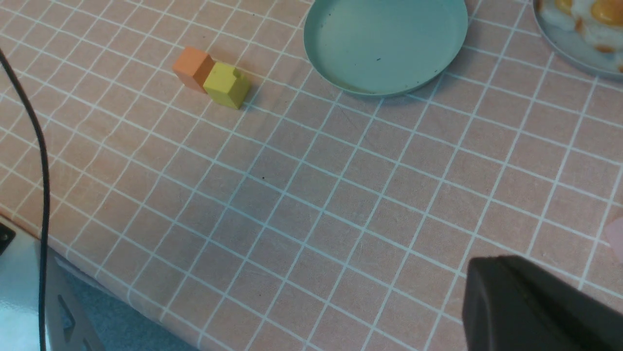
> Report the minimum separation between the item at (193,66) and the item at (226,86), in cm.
Around 1.3 cm.
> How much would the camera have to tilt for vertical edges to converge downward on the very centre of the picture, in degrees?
Around 26°.
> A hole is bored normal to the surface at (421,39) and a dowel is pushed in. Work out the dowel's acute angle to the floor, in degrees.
Around 89°.
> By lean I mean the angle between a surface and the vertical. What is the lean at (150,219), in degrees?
Around 90°.
